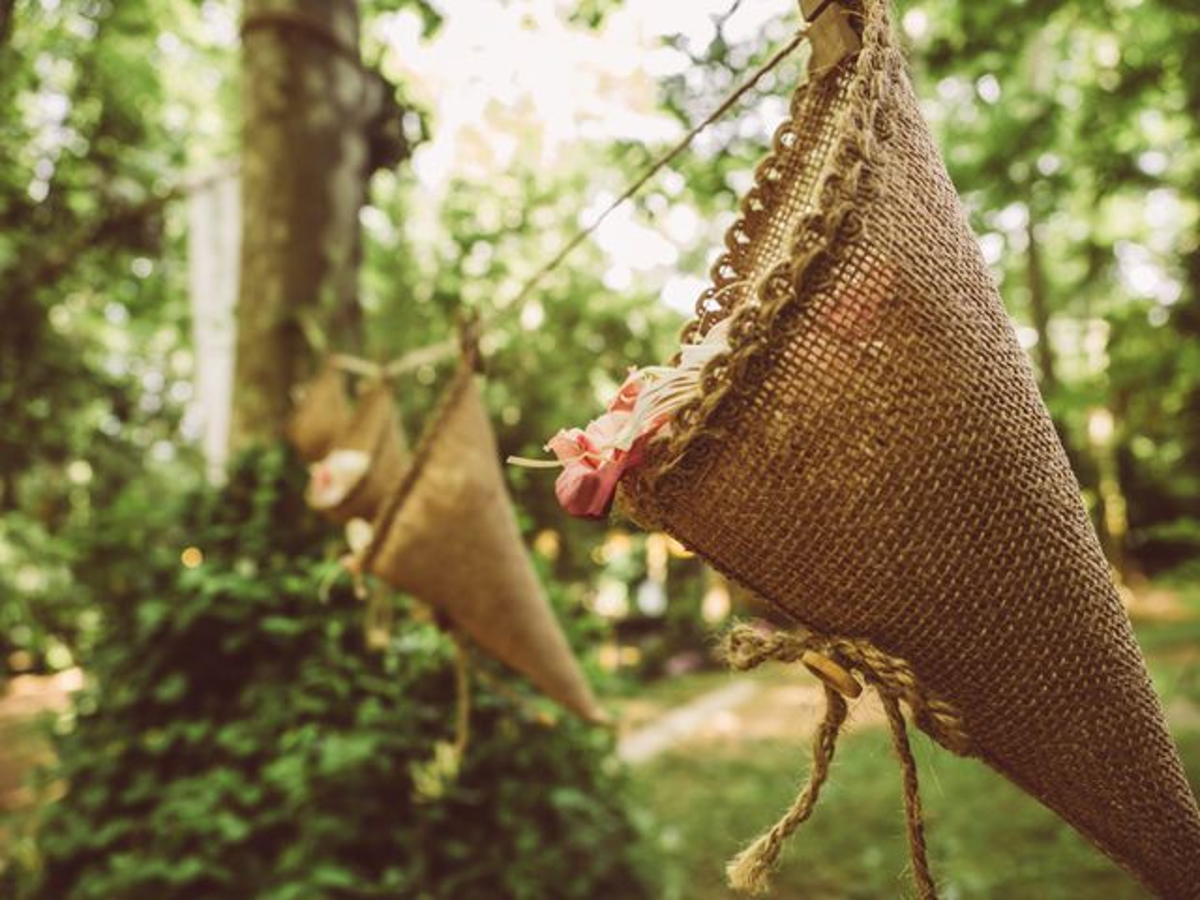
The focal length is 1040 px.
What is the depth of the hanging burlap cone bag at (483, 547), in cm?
66.4
